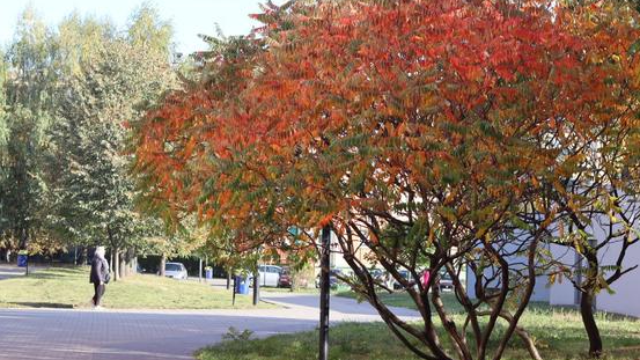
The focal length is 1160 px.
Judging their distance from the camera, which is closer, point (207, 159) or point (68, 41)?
point (207, 159)

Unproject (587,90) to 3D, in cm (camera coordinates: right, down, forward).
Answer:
(257, -86, 1114)

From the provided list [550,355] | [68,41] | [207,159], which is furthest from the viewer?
[68,41]

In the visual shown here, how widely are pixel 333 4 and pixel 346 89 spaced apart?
7.32ft

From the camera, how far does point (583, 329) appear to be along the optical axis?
22.0 metres

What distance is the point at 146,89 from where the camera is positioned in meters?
47.2

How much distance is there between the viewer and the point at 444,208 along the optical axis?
10491 mm

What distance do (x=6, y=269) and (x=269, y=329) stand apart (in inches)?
1525

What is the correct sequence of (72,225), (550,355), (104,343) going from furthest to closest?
(72,225) → (104,343) → (550,355)

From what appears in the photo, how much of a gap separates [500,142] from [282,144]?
2.08 m

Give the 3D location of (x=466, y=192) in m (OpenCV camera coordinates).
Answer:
(1.40, 0.12, 11.02)

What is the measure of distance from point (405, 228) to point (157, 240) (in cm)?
3291

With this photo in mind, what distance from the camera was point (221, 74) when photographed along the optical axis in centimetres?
1504

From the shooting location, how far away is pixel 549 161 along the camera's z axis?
10.9 meters

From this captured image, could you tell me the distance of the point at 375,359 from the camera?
17.3 meters

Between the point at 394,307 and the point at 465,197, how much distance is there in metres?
27.9

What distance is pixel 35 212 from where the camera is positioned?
53334 mm

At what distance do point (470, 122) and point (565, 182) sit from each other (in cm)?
195

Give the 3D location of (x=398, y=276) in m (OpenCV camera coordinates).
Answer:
(0.81, 0.99, 11.96)

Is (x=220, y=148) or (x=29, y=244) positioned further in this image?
(x=29, y=244)

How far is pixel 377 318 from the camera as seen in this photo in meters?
30.8

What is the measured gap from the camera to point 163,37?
61967mm
